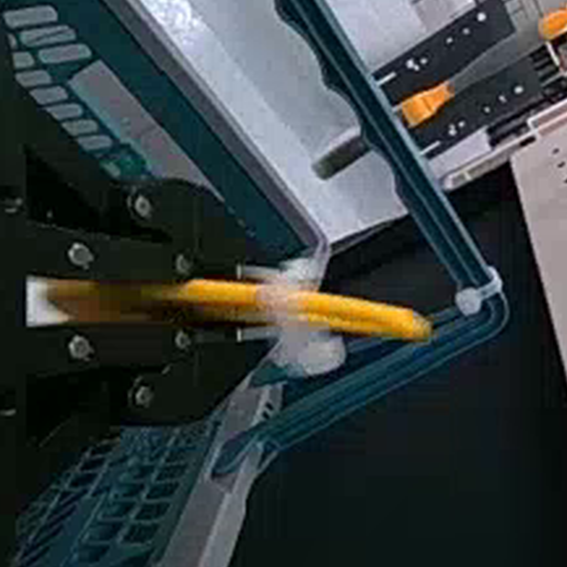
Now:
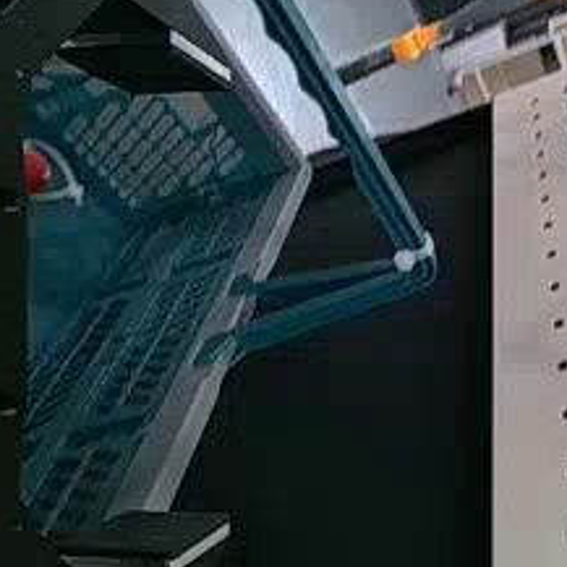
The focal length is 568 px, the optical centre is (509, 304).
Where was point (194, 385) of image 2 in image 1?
[216, 500]
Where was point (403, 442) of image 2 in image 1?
[482, 547]
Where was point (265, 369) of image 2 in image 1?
[296, 482]
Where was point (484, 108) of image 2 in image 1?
[501, 169]
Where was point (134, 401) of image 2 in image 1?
[135, 539]
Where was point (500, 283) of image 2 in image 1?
[566, 335]
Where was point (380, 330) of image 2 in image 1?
[427, 415]
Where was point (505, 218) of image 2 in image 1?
[553, 266]
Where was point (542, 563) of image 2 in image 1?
out of view
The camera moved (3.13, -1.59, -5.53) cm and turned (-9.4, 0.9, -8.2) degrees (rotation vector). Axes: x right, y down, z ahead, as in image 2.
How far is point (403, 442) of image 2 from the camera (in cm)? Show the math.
In image 1: (482, 547)
Lens distortion: small
Without the rotation = (482, 547) rotated by (9.4, -0.9, 8.2) degrees = (449, 437)
Parallax in x = 449 - 403 = 46 px
Pixels from centre = 449 - 509 = -60 px
Depth = (focal length * move right - pixels from centre * move ahead) / parallax = (568 * 3.13 - (-60) * (-5.53)) / 46 = (1777.84 - 331.8) / 46 = 1446.04 / 46 = 31.4 cm
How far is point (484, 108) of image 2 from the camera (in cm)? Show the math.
In image 1: (501, 169)
Lens distortion: small
Without the rotation = (501, 169) rotated by (9.4, -0.9, 8.2) degrees = (519, 65)
Parallax in y = 65 - 108 = -43 px
Pixels from centre = 65 - 304 = -239 px
Depth = (focal length * move down - pixels from centre * move ahead) / parallax = (568 * (-1.59) - (-239) * (-5.53)) / (-43) = (-903.12 - 1321.67) / (-43) = -2224.79 / (-43) = 51.7 cm
